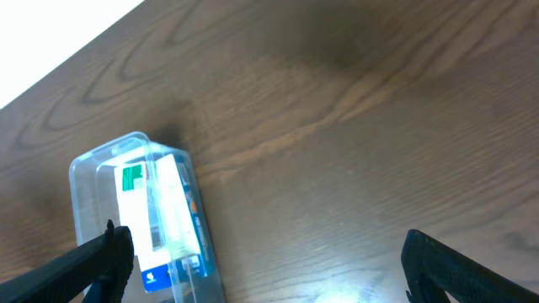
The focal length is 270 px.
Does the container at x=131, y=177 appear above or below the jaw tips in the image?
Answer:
The container at x=131, y=177 appears above the jaw tips in the image.
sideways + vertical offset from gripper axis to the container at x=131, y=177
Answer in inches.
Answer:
You'd move 7.3 in left and 4.5 in down.
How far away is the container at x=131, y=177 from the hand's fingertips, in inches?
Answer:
It measures 13.0 in.
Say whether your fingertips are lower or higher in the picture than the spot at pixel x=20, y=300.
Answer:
The fingertips are higher in the picture.
